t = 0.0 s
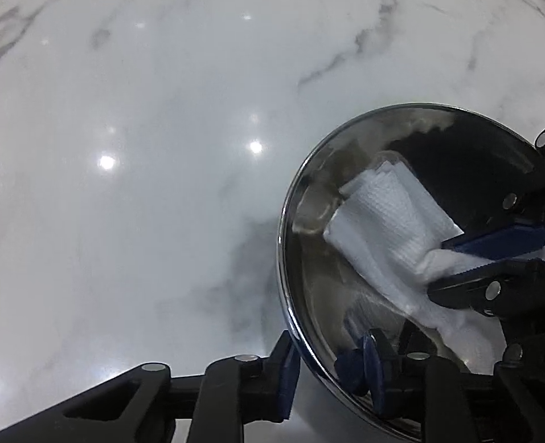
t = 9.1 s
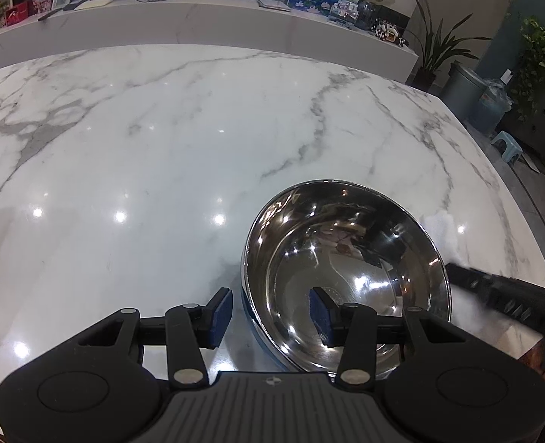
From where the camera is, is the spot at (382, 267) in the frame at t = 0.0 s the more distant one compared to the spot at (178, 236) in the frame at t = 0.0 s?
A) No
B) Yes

A

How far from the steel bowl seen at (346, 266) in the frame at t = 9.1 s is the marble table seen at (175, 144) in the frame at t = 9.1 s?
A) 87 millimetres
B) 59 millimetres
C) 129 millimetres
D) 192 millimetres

D

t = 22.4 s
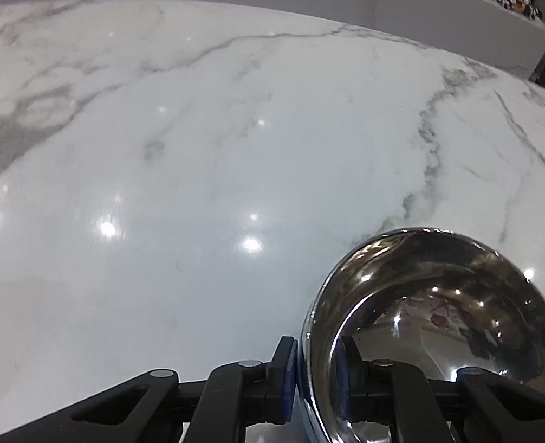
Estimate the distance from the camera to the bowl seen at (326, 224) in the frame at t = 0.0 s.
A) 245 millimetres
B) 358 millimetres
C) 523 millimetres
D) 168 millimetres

D

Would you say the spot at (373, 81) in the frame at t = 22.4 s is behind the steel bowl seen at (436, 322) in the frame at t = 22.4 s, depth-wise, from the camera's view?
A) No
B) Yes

B

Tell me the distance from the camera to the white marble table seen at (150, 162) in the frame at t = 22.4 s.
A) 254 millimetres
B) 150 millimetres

A

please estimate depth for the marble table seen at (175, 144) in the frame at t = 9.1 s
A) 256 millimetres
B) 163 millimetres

A

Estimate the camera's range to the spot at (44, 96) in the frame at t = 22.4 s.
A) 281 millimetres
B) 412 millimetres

A

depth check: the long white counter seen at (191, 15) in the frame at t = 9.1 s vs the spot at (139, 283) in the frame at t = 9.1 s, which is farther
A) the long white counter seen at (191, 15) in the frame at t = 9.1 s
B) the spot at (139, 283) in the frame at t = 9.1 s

A

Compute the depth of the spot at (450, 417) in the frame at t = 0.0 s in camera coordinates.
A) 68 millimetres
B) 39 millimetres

A

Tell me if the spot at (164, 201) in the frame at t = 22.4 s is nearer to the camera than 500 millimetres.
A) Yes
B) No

A

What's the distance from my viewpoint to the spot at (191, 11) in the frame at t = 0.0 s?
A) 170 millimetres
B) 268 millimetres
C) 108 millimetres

B

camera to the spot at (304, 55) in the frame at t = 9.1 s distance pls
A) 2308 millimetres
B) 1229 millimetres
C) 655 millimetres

B

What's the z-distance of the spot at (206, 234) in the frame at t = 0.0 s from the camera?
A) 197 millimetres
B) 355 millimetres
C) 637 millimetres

A

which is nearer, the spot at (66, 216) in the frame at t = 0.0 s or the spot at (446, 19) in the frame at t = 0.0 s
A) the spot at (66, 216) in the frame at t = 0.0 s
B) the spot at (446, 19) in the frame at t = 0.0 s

A

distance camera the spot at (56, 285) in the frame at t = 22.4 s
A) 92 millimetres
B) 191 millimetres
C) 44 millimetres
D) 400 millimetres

B

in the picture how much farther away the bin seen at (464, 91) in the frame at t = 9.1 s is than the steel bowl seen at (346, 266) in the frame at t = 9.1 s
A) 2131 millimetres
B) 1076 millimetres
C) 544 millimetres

B

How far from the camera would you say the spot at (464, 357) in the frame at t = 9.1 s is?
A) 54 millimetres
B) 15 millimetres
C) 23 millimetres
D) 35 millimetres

A

